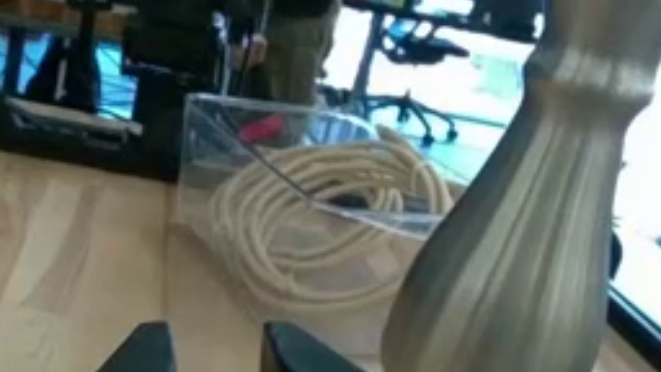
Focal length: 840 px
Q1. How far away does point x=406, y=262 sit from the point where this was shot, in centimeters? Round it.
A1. 50 centimeters.

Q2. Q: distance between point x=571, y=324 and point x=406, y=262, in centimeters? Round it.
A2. 26 centimeters.

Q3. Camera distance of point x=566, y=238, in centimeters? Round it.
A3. 24 centimeters.

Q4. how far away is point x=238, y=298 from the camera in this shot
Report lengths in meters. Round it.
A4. 0.55 meters.

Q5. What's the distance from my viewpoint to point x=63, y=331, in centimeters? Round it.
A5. 45 centimeters.

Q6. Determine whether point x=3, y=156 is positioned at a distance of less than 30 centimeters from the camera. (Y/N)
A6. N.

